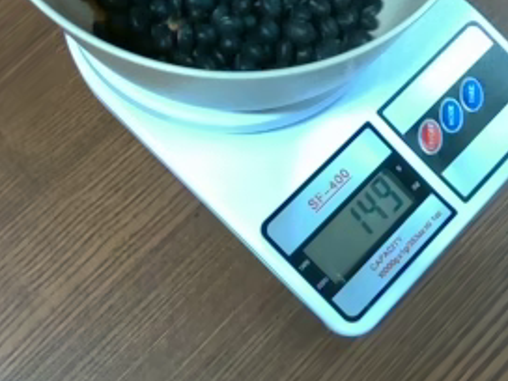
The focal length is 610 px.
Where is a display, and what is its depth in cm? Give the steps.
Pixel: (380, 204)
Opposite edges: (320, 268), (401, 183)
Apparent size = √((401 − 320)² + (268 − 183)²) = 117 px
Actual size ≈ 5.1 cm
Depth = focal length × actual size ÷ apparent size = 610 × 5.1 ÷ 117 = 26.6 cm
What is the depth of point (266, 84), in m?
0.18
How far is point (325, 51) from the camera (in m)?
0.23
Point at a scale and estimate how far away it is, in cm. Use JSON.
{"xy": [348, 182], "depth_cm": 25.8}
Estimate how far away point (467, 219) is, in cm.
26.5
